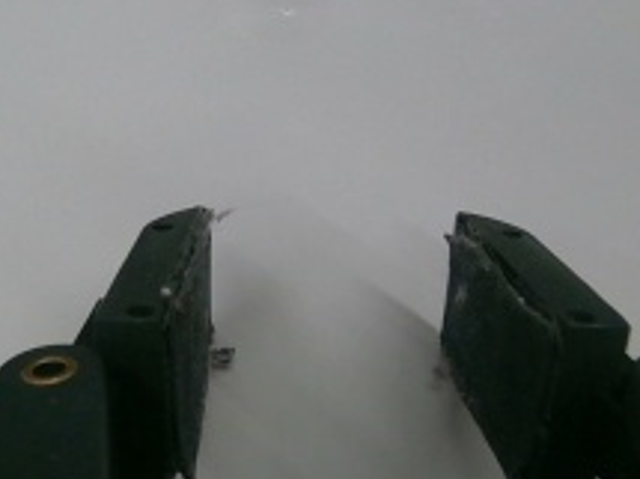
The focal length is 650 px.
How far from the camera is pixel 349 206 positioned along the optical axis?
0.447 ft

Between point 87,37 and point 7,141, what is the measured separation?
0.041m

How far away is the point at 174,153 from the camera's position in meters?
0.141

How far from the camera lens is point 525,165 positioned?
148 mm

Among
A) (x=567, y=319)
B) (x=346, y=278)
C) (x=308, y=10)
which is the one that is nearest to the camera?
(x=567, y=319)

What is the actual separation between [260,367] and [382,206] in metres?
0.045

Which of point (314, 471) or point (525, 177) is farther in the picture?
point (525, 177)

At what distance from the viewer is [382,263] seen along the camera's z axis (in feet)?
0.419

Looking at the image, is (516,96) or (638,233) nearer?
(638,233)

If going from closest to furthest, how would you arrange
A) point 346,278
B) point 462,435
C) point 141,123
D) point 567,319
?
point 567,319
point 462,435
point 346,278
point 141,123

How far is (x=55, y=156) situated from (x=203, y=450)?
2.93 inches

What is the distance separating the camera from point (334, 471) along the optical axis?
10.1 centimetres

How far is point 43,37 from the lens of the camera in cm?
16.3

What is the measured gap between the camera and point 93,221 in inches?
4.99

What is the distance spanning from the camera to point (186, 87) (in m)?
0.155

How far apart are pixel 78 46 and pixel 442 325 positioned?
116mm

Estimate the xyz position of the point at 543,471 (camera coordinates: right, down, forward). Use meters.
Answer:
(0.025, 0.027, 0.075)

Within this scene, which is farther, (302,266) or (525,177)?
(525,177)

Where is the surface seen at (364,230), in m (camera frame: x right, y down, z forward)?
(0.009, -0.002, 0.132)

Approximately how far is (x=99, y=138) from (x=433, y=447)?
96mm

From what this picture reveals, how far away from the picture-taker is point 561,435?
0.074 m

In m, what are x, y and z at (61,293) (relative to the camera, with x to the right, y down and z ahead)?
(-0.048, 0.010, 0.115)

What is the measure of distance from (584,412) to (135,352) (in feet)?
0.163
